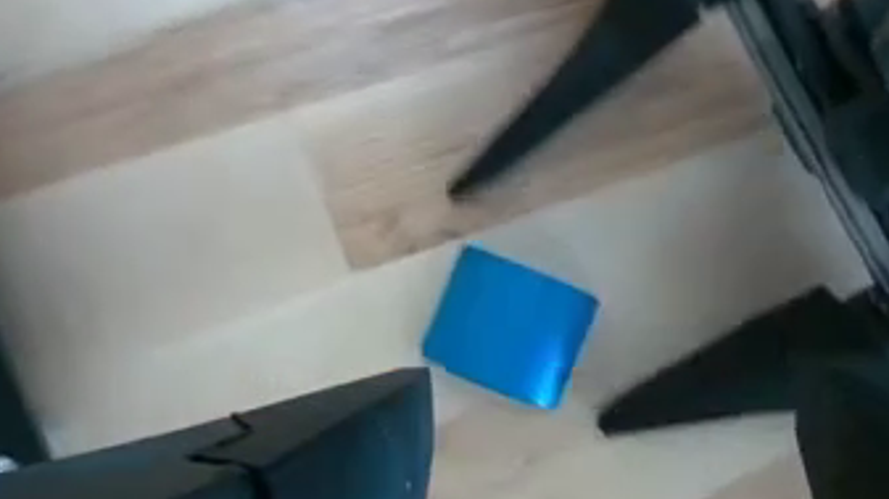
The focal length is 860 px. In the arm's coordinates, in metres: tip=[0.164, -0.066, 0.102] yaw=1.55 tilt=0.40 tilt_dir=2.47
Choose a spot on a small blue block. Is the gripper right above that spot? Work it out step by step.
Small blue block: pixel (510, 326)
Spot straight below the gripper: (475, 325)
Error right in the picture ≈ 0.009 m
Error up in the picture ≈ 0.000 m
Picture right, in the arm's axes = (cos(yaw), sin(yaw)) = (cos(1.55), sin(1.55)) = (0.021, 1.000)
Picture up, in the arm's axes = (-sin(yaw), cos(yaw)) = (-1.000, 0.021)
Move = error right × picture right + error up × picture up = 0.009 × (0.021, 1.000) + 0.000 × (-1.000, 0.021) = (0.000, 0.009) m
Goal = tip + move = (0.164, -0.066) + (0.000, 0.009) = (0.164, -0.057) m
Length of the move = √(0.000² + 0.009²) = 0.009 m
Lined up (within 0.02 m)? 0.009 < 0.02, so yes
